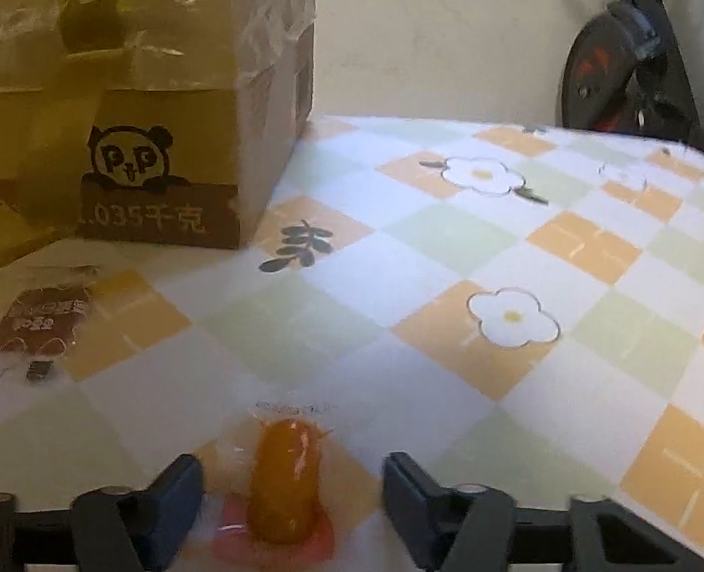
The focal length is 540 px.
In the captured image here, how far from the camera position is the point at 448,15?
4.670ft

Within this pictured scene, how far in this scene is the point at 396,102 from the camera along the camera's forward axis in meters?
1.583

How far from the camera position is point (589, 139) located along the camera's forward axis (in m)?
0.428

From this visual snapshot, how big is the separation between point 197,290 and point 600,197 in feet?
0.861

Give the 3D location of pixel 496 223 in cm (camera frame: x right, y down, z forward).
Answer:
(8.1, -3.5, 29.5)

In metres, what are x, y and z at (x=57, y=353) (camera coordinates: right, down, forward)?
(-0.119, 0.026, 0.197)

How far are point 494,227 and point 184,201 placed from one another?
0.163 metres

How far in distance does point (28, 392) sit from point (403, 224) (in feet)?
0.655

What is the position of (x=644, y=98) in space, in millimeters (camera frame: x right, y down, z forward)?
(504, -324, 794)

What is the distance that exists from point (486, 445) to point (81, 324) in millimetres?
170

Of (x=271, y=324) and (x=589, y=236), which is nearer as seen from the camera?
(x=271, y=324)

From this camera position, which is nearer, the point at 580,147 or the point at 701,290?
the point at 701,290

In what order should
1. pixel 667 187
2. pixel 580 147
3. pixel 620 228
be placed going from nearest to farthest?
1. pixel 620 228
2. pixel 667 187
3. pixel 580 147

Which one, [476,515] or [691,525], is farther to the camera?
[691,525]

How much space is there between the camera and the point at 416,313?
230 millimetres

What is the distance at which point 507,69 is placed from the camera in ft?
4.985

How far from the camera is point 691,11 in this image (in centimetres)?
114.7

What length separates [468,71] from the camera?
1.526 m

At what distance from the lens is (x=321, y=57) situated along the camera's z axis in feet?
4.883

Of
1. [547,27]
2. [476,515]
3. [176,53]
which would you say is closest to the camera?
[476,515]

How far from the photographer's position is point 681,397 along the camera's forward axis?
0.197 metres

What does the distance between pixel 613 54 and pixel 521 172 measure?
3.565 ft

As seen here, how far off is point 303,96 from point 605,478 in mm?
301
